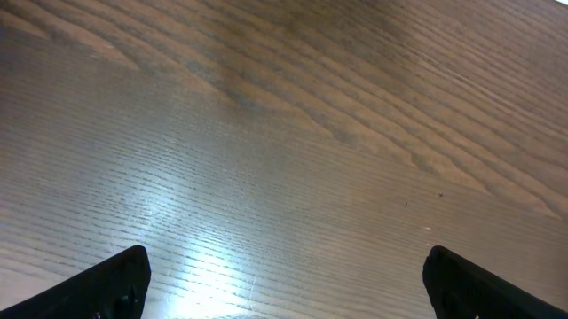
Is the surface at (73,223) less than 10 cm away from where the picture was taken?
No.
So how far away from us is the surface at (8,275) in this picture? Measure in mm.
225
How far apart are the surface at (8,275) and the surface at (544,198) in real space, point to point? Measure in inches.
19.9
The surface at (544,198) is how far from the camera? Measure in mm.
308
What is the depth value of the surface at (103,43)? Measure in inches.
8.1
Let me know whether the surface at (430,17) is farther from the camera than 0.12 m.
Yes.
